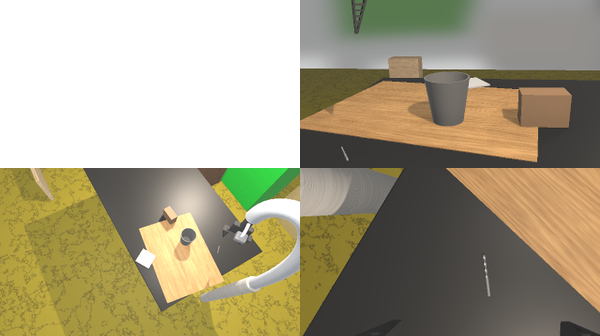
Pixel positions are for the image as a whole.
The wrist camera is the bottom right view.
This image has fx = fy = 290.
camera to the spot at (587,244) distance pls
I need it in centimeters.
31.2 cm.

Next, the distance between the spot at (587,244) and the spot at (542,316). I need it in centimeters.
9.9 cm.

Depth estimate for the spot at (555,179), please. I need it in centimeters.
30.7 cm.

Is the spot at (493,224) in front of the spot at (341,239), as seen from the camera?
Yes.

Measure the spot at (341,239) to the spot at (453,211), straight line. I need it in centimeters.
112.1 cm.

